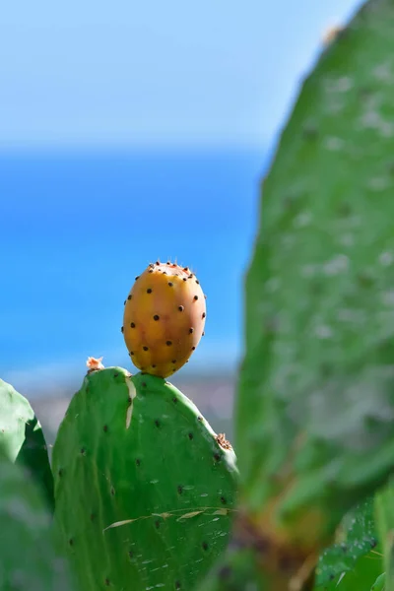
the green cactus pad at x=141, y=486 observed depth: 38.3 inches
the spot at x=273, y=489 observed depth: 26.5 inches
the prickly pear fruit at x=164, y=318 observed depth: 39.3 inches
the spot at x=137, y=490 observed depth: 38.3 inches
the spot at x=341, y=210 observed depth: 27.0 inches
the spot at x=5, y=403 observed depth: 38.2 inches
